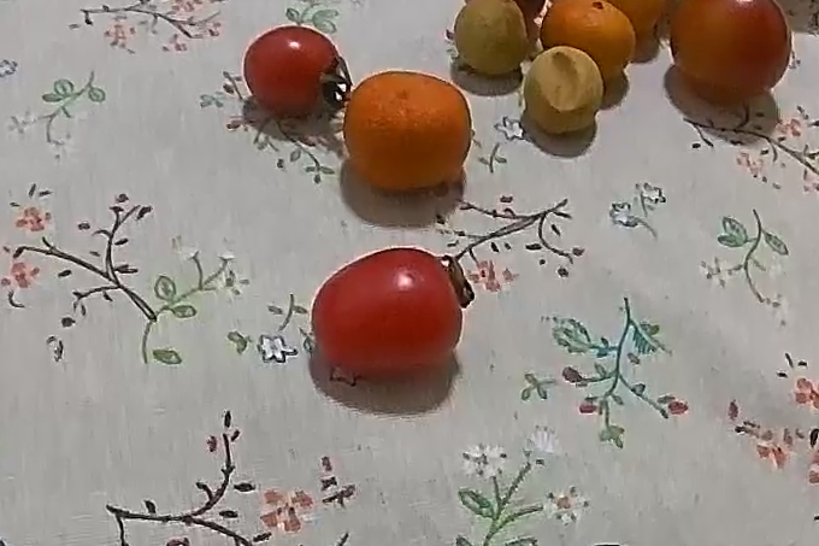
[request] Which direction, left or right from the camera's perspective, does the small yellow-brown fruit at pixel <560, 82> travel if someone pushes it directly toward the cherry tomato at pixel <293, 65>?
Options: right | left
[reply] left
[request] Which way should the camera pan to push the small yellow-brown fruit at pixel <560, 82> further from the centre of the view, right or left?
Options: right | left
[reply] left
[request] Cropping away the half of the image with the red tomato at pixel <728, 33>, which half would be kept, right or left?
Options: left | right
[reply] left
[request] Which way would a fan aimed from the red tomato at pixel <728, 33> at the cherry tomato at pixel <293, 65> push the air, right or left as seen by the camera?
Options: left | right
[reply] left
